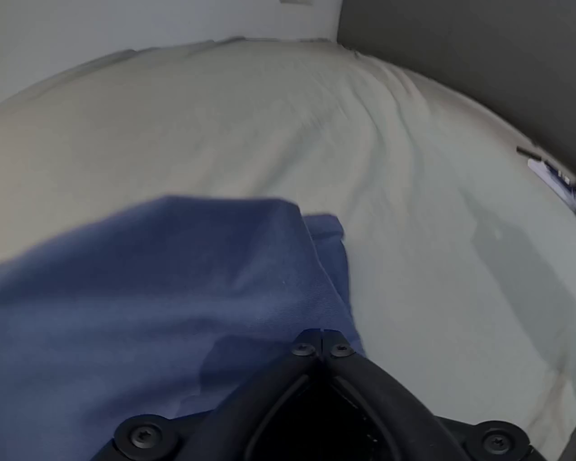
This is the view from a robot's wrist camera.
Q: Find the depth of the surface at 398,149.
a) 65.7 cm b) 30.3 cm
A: b
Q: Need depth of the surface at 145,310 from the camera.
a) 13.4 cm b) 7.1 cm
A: a
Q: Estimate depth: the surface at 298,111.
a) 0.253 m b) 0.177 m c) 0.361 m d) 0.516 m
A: c
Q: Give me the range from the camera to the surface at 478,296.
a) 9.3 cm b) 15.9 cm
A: b
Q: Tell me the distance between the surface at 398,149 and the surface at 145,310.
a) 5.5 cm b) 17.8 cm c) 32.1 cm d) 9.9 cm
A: c
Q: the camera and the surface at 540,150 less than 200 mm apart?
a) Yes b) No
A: b
